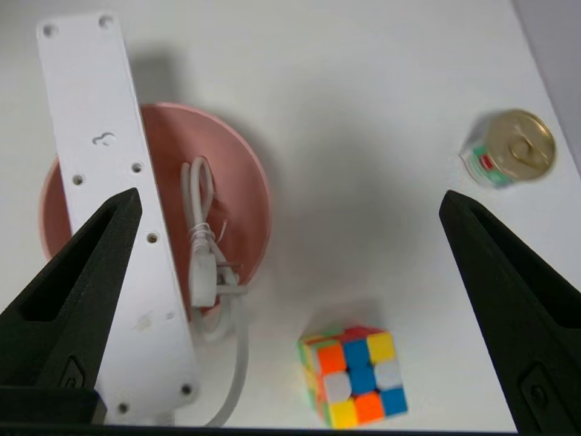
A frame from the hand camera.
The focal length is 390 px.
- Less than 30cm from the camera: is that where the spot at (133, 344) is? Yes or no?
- Yes
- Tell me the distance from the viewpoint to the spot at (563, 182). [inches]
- 16.6in
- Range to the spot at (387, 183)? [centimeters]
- 37.7cm
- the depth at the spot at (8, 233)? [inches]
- 11.5in
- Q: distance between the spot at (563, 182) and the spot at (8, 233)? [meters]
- 0.519m
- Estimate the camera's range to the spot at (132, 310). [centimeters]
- 20.8cm
